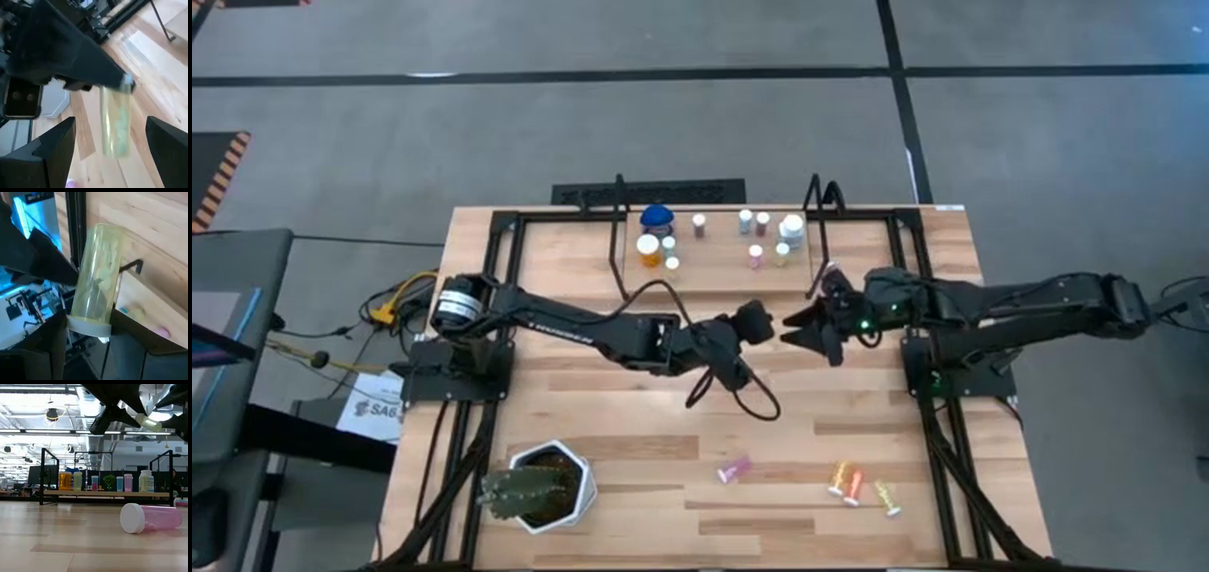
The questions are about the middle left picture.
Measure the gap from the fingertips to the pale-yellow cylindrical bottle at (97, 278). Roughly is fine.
The fingertips are 1 in from the pale-yellow cylindrical bottle at (97, 278).
